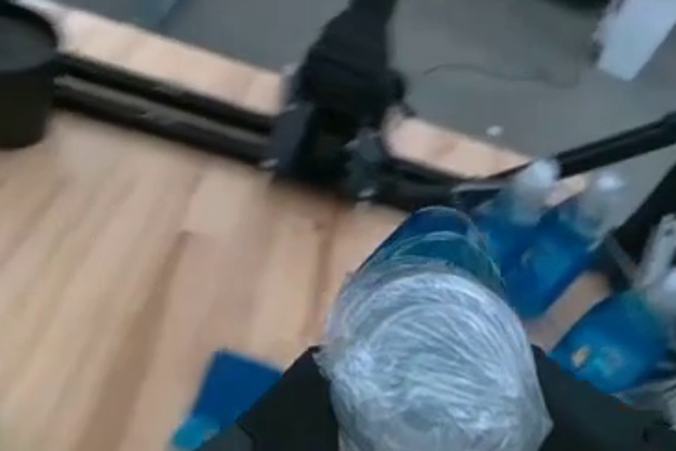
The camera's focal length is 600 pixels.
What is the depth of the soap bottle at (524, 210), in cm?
52.8
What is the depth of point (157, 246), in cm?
54.6
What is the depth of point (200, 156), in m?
0.637
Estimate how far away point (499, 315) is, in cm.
8.9
